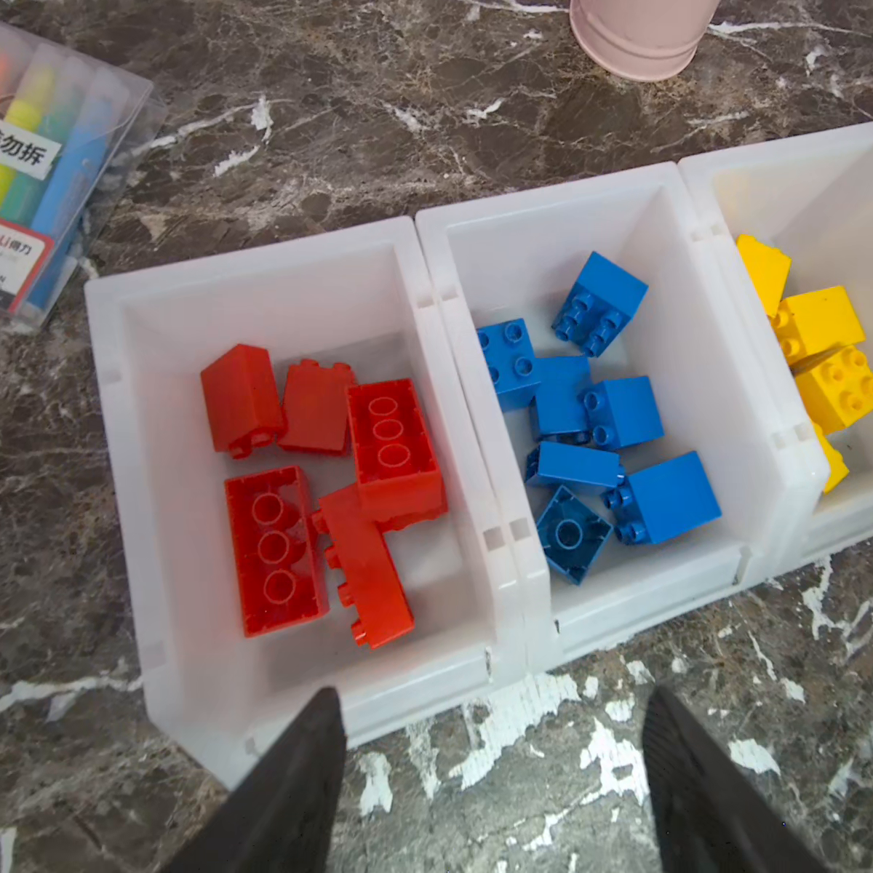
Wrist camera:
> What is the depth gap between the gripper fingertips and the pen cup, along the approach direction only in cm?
31.4 cm
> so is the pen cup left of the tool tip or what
no
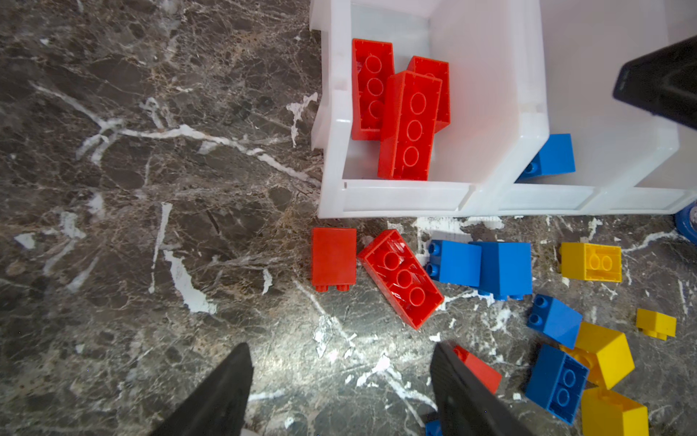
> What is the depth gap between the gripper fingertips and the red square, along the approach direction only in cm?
8.3 cm
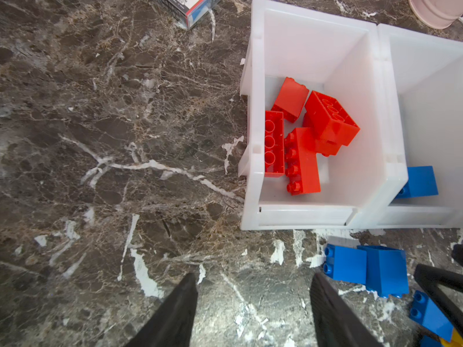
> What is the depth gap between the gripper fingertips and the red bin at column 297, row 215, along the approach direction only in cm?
8.0 cm
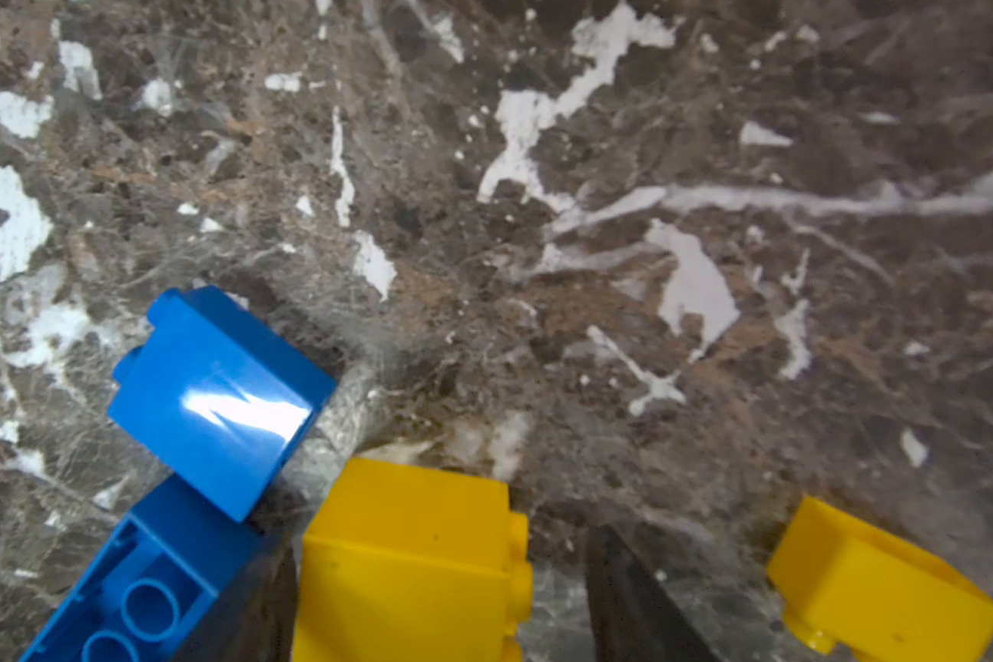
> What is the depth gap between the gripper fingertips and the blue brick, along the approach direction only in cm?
2.5 cm
